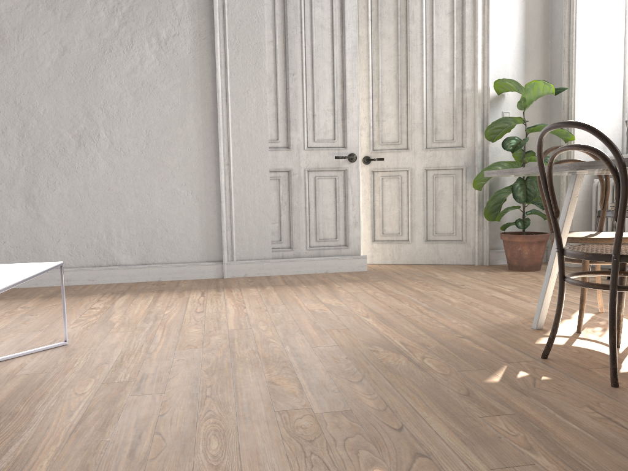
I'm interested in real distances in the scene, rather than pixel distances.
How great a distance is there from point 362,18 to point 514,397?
412 cm

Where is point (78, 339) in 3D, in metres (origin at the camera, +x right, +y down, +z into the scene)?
(-1.15, 0.49, 2.66)

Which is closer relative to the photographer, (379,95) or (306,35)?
(306,35)

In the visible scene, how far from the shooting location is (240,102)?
4.48m

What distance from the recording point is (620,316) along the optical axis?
2.27 metres

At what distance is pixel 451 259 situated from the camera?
5.02 metres

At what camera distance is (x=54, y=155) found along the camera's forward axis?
4.26 meters

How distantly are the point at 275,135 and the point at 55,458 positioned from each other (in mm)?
3492

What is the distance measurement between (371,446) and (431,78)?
4121 millimetres

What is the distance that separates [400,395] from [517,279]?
264cm

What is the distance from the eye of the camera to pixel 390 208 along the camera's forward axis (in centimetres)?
512

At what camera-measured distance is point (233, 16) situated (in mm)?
4416

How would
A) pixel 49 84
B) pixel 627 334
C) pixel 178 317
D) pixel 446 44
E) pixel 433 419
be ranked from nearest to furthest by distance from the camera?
pixel 433 419
pixel 627 334
pixel 178 317
pixel 49 84
pixel 446 44

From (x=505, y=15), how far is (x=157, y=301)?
3.84 metres

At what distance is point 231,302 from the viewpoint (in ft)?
11.5

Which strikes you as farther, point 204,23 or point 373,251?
point 373,251

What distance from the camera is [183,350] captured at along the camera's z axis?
2.43 metres

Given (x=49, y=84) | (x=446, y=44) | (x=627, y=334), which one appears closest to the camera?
(x=627, y=334)

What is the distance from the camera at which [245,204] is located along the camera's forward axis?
4.55 meters

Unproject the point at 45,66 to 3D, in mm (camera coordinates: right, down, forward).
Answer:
(-2074, -1339, 4194)

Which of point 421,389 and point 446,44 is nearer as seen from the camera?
point 421,389

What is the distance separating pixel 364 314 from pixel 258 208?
182 cm

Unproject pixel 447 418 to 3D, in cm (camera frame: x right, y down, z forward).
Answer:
(40, 54, 164)
